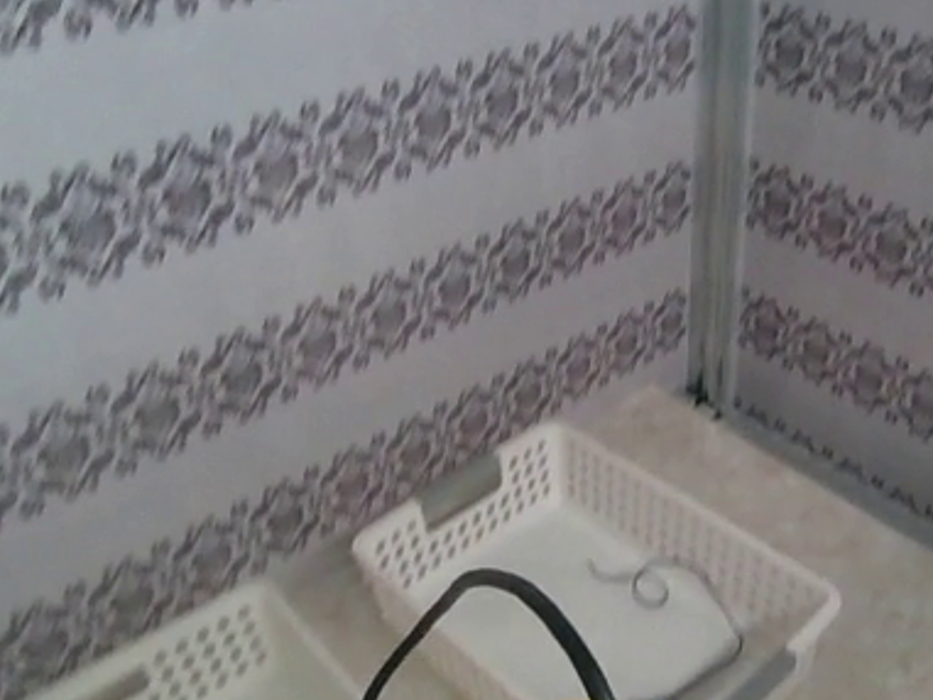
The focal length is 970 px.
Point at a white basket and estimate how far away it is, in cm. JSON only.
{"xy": [547, 502], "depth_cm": 83.3}
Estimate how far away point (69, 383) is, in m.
0.582
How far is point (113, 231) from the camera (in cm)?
56.1
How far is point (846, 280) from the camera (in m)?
0.844
